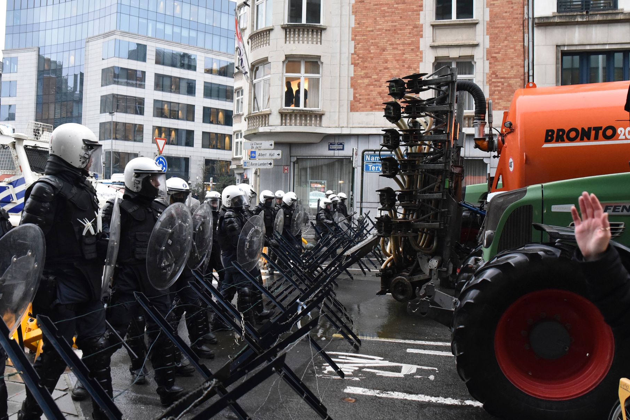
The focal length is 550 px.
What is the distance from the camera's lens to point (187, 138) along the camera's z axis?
60672mm

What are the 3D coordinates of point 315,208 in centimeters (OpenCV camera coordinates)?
(2, -6, 2187)

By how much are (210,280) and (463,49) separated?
16.6 metres

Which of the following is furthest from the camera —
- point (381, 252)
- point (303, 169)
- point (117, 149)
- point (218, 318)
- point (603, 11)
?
point (117, 149)

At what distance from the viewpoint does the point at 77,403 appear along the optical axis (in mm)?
4843

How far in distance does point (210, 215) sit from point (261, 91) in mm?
17495

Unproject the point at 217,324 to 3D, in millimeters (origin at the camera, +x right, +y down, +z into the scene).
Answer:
(-1358, 1594, 7722)

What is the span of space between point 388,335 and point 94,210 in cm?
443

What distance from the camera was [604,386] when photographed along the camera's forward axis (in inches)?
156

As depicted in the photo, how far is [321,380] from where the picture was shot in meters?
5.46

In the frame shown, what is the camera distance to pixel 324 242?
1083 centimetres

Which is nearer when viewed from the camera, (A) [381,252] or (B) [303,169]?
(A) [381,252]

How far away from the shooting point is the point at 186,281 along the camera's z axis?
19.3 ft

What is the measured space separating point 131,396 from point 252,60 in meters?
18.9

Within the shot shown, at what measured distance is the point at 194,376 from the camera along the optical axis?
574cm

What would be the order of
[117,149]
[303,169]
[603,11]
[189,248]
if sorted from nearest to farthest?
[189,248]
[603,11]
[303,169]
[117,149]

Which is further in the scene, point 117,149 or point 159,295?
point 117,149

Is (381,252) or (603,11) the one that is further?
(603,11)

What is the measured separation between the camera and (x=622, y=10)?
57.8 feet

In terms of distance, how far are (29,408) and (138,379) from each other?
943mm

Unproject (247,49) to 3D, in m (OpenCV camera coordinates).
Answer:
(-3.05, -7.24, 25.17)

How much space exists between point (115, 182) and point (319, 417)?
19.5 metres

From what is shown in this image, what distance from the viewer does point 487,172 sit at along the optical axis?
64.3 feet
